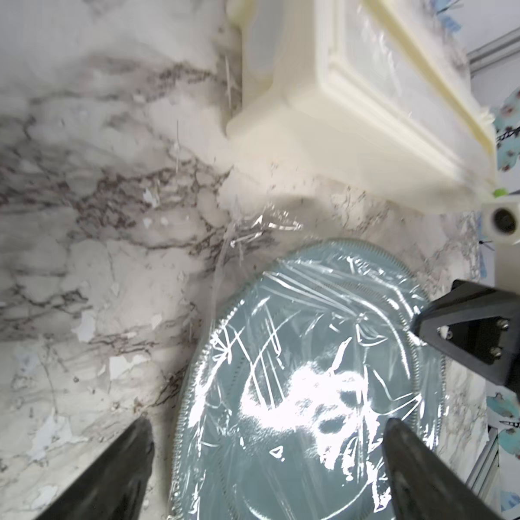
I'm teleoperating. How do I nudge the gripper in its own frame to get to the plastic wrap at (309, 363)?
Right: 31 millimetres, then down: 55 millimetres, then forward: 84 millimetres.
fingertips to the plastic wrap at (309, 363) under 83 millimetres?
No.
